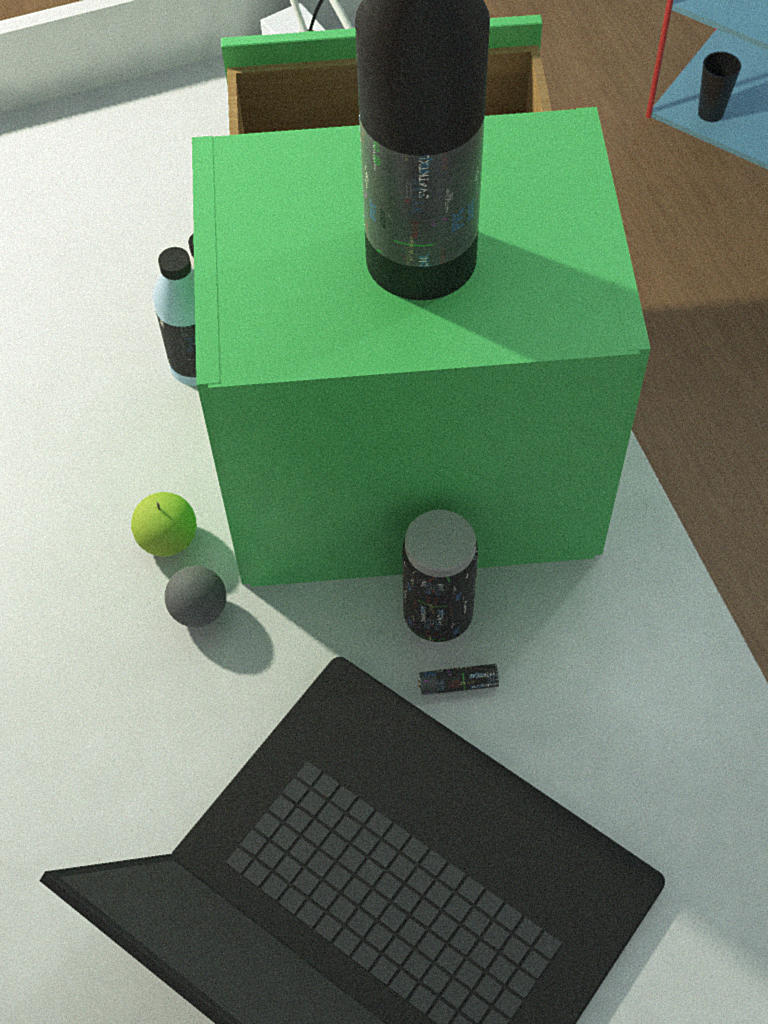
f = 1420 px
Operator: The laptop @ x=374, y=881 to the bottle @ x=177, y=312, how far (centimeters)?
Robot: around 56 centimetres
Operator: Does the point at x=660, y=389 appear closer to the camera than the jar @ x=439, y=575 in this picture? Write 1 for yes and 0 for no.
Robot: 0
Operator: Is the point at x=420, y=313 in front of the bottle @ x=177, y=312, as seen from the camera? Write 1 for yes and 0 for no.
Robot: 1
